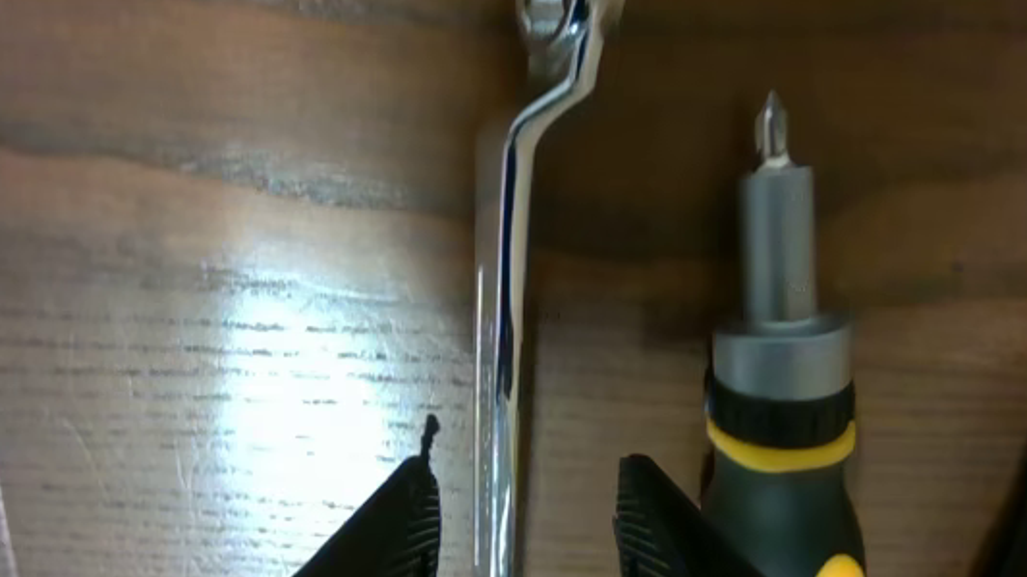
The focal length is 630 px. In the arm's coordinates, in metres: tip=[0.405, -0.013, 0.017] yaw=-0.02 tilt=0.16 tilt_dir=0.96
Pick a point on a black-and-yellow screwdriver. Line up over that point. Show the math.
Black-and-yellow screwdriver: pixel (784, 379)
Where the gripper would land: (511, 410)
Offset right in the image ~ 0.043 m
Offset up in the image ~ 0.017 m
Image right, in the arm's axes = (cos(yaw), sin(yaw)) = (cos(-0.02), sin(-0.02)) = (1.000, -0.020)
Image up, in the arm's axes = (-sin(yaw), cos(yaw)) = (0.020, 1.000)
Move = offset right * image right + offset up * image up = 0.043 * (1.000, -0.020) + 0.017 * (0.020, 1.000) = (0.043, 0.016) m
Goal = tip + move = (0.405, -0.013) + (0.043, 0.016) = (0.448, 0.003) m
Distance to move = sqrt(0.043**2 + 0.016**2) = 0.046 m
Lined up already (within 0.02 m)? 0.046 >= 0.02, so no
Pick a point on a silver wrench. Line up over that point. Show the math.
Silver wrench: pixel (510, 242)
Where the gripper would land: (511, 410)
Offset right in the image ~ 0.000 m
Offset up in the image ~ 0.034 m
Image right, in the arm's axes = (cos(yaw), sin(yaw)) = (cos(-0.02), sin(-0.02)) = (1.000, -0.020)
Image up, in the arm's axes = (-sin(yaw), cos(yaw)) = (0.020, 1.000)
Move = offset right * image right + offset up * image up = 0.000 * (1.000, -0.020) + 0.034 * (0.020, 1.000) = (0.001, 0.034) m
Goal = tip + move = (0.405, -0.013) + (0.001, 0.034) = (0.406, 0.021) m
Distance to move = sqrt(0.001**2 + 0.034**2) = 0.034 m
Lined up already (within 0.02 m)? 0.034 >= 0.02, so no
